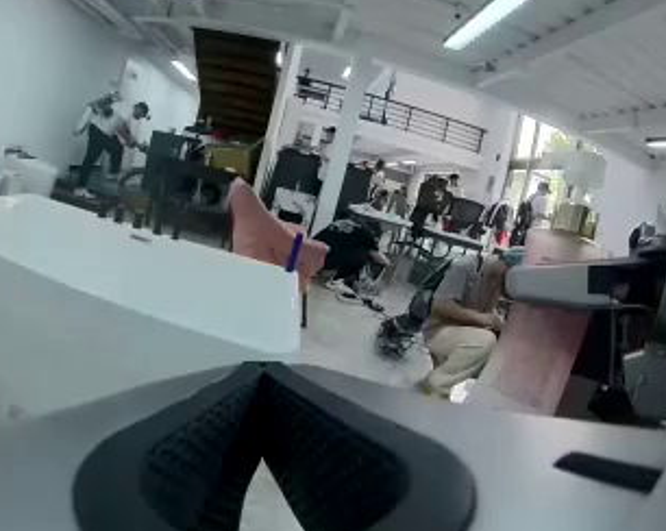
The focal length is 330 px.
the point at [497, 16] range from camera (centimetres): 203
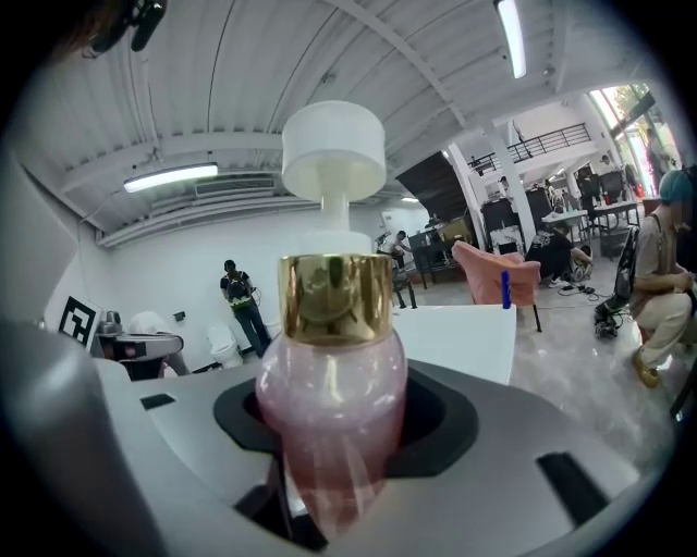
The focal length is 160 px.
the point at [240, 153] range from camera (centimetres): 176
